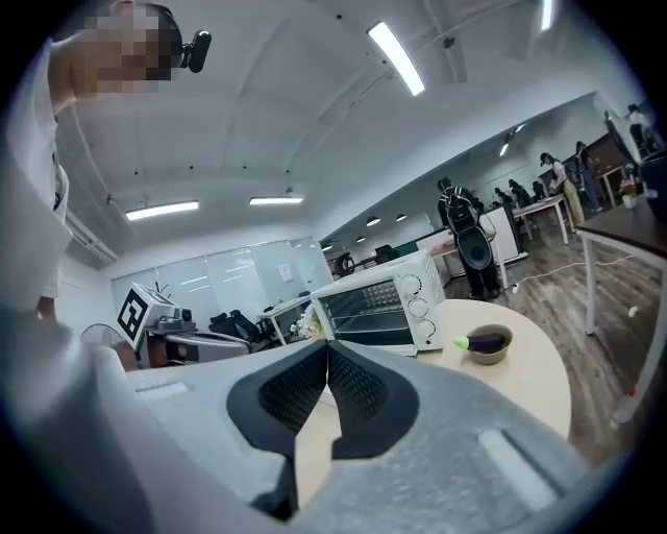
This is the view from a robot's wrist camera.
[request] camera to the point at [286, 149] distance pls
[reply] Its depth is about 2.93 meters.
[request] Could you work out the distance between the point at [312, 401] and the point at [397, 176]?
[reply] That's roughly 3.88 meters.
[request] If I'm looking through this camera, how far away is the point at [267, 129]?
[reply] Roughly 2.29 meters from the viewpoint.
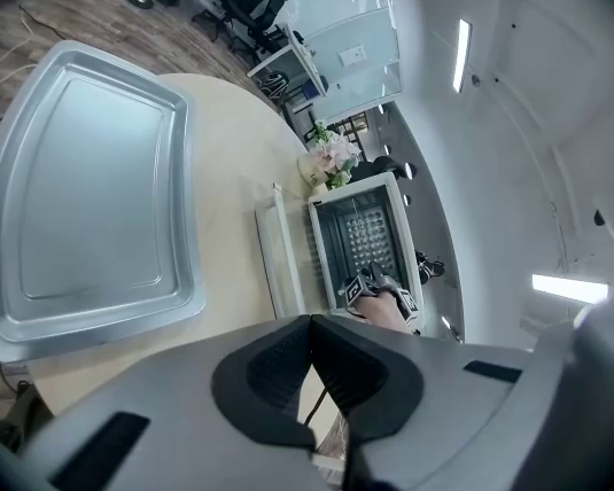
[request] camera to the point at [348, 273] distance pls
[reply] Its depth is about 0.51 meters.
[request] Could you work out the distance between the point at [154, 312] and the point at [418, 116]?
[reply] That's roughly 4.93 meters.
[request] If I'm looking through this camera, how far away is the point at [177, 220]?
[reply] Roughly 0.18 meters from the viewpoint.
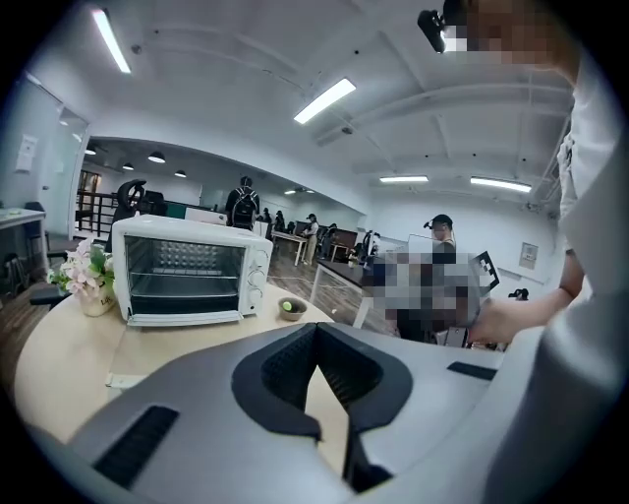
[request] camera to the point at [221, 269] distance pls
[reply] Its depth is about 0.58 meters.
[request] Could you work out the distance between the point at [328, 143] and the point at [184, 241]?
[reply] That's roughly 4.15 meters.
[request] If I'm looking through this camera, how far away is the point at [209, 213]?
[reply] Roughly 2.53 meters from the viewpoint.
